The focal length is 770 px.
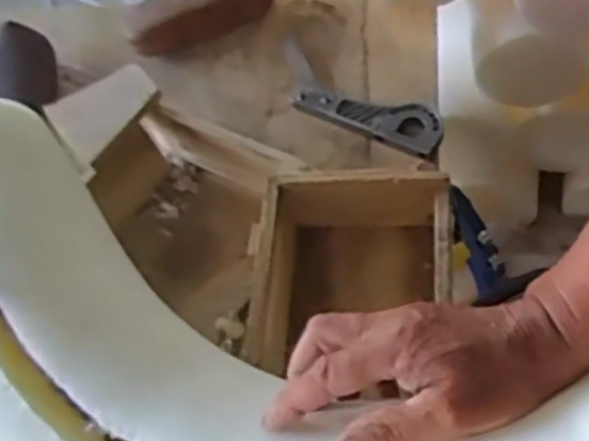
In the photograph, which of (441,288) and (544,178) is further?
(544,178)

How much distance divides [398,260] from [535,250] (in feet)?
1.351

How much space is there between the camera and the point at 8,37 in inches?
33.68

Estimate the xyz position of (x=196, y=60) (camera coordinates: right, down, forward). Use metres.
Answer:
(-0.097, -0.166, 0.823)

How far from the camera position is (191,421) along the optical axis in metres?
0.438

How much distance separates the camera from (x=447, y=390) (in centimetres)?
36.6

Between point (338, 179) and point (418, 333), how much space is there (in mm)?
278

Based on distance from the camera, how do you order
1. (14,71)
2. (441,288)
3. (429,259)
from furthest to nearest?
1. (14,71)
2. (429,259)
3. (441,288)

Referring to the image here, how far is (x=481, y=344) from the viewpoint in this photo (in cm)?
37.5

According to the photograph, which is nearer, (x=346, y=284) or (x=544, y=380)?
(x=544, y=380)

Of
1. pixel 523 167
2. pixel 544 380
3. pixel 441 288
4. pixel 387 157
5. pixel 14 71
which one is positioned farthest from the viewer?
pixel 523 167

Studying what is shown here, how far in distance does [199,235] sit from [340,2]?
11.83 inches

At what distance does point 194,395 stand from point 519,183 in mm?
679

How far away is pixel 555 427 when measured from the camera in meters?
0.360

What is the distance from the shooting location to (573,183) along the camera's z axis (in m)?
0.962

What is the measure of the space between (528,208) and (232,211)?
47.0cm

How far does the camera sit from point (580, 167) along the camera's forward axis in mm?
948

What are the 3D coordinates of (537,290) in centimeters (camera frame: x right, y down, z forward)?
(13.4, 3.9, 41.0)

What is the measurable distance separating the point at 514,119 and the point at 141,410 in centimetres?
61.8

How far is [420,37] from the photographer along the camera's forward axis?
30.63 inches

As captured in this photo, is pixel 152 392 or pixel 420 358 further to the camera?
pixel 152 392

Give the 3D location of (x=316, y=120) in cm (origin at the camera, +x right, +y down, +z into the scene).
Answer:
(2.3, -9.8, 76.4)

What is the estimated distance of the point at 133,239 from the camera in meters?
0.741
